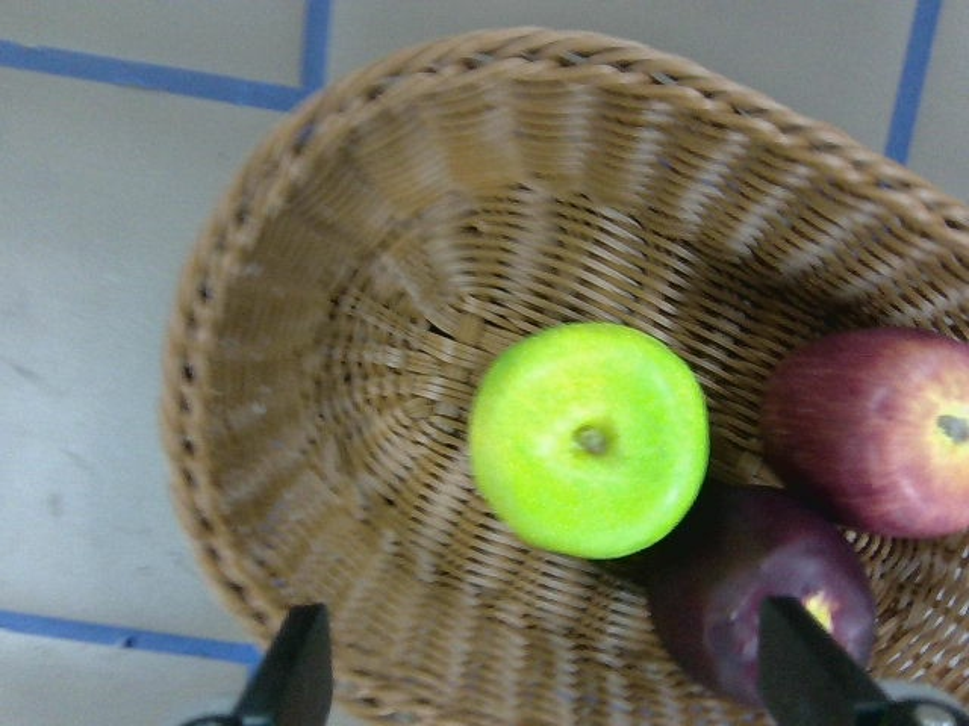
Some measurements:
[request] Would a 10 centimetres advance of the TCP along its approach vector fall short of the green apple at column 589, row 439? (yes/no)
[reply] no
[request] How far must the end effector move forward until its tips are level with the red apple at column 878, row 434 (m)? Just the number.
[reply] 0.062
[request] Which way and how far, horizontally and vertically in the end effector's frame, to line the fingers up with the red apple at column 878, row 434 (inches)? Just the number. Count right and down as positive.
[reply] [4.4, -1.2]
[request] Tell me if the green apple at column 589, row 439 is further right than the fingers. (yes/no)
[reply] yes
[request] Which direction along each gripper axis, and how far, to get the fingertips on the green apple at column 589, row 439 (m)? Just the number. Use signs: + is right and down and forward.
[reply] [0.020, -0.028, 0.067]
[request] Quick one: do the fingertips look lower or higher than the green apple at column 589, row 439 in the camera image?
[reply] lower
